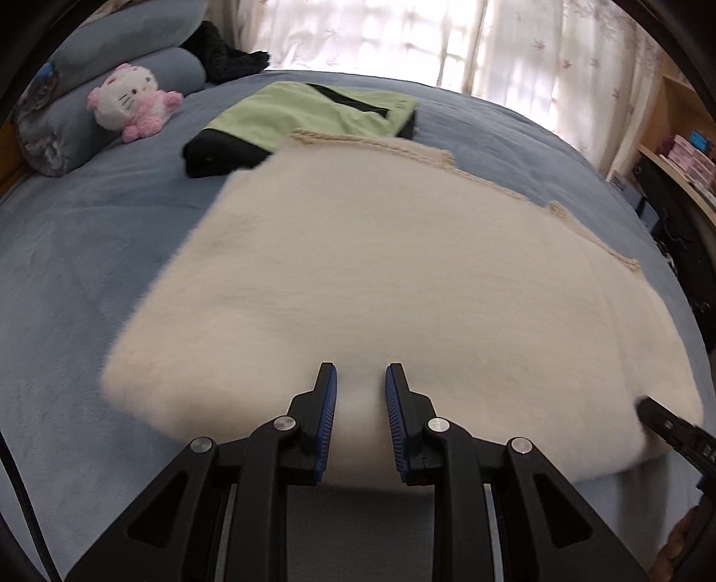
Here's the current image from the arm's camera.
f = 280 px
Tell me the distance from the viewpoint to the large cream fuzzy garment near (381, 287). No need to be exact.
0.15 m
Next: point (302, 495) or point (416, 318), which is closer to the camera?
point (302, 495)
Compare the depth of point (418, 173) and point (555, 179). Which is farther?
point (555, 179)
